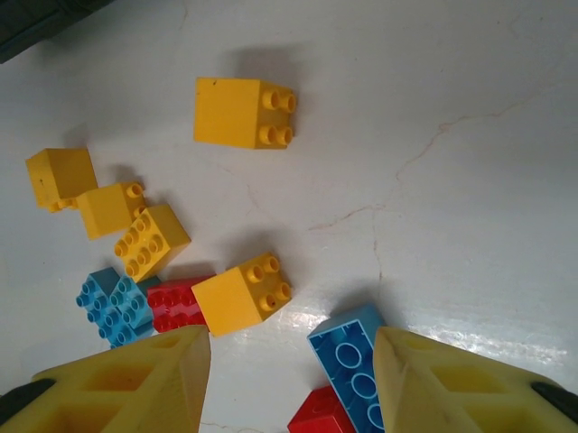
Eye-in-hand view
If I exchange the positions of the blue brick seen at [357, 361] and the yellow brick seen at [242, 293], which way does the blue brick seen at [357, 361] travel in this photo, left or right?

left

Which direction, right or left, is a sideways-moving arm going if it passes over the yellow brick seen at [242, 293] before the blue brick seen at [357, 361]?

right

